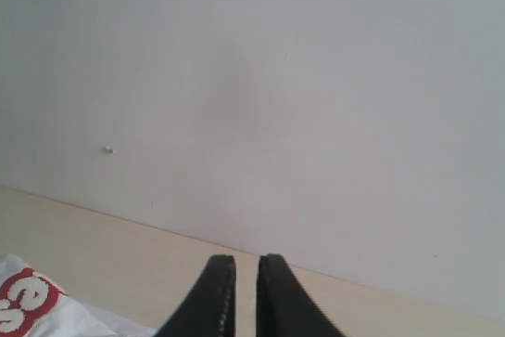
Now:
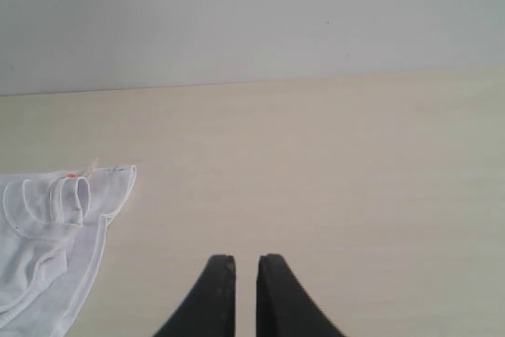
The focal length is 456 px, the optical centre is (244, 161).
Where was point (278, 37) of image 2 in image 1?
[385, 254]
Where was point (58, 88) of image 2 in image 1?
[182, 232]
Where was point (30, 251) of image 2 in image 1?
out of view
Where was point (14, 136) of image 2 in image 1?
[137, 274]
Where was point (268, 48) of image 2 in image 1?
[373, 260]
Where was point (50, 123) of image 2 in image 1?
[168, 269]
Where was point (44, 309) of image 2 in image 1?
out of view
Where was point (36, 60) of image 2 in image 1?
[173, 206]
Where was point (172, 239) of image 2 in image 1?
out of view
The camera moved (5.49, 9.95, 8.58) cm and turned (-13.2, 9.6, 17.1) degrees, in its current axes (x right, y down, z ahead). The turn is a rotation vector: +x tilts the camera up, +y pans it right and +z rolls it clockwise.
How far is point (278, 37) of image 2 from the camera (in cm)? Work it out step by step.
Match in image 1: (385, 254)
Lens distortion: small
Corrected for the turn = (385, 254) rotated by (13.2, -9.6, -17.1) degrees = (309, 115)
Parallax in y = 115 - 37 = 78 px
Pixels from centre = 115 - 161 = -46 px
Depth = (focal length · move down - pixels from centre · move ahead) / parallax = (456 · 9.95 - (-46) · 8.58) / 78 = (4537.2 - (-394.68)) / 78 = 4931.88 / 78 = 63.2 cm
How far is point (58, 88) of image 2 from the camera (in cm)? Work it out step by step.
Match in image 1: (182, 232)
Lens distortion: small
Corrected for the turn = (182, 232) rotated by (13.2, -9.6, -17.1) degrees = (113, 155)
Parallax in y = 155 - 88 = 67 px
Pixels from centre = 155 - 161 = -6 px
Depth = (focal length · move down - pixels from centre · move ahead) / parallax = (456 · 9.95 - (-6) · 8.58) / 67 = (4537.2 - (-51.48)) / 67 = 4588.68 / 67 = 68.5 cm
